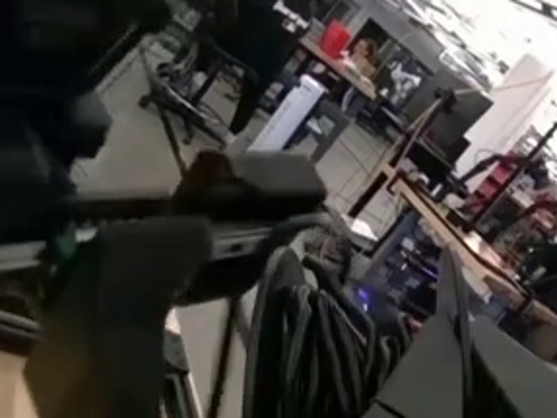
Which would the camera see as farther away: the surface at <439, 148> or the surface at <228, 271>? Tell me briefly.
The surface at <439, 148> is deeper.

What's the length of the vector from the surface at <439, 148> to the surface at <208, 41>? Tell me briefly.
About 4.9 ft, straight-line.

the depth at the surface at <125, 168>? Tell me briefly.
Its depth is about 10.9 ft.

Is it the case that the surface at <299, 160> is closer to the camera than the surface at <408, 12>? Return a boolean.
true

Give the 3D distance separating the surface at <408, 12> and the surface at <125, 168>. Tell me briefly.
~9.5 ft

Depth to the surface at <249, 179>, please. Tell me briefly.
Approximately 0.6 ft.

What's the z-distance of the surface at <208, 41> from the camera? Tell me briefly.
12.5 ft or so.

